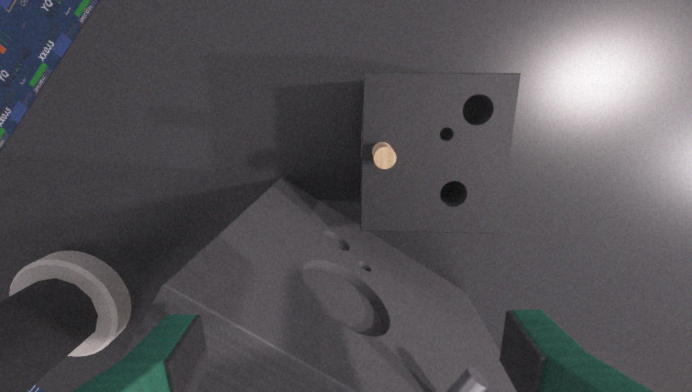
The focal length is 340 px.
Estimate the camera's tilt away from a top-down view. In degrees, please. 15
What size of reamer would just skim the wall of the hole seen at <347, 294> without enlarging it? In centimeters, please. 5
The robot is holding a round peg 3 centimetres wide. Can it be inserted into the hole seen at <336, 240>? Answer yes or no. No.
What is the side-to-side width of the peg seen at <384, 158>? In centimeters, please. 1
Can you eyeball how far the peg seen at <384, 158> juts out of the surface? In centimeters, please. 2
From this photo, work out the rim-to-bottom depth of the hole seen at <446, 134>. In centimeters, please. 1
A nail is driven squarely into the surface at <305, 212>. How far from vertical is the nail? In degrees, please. 90
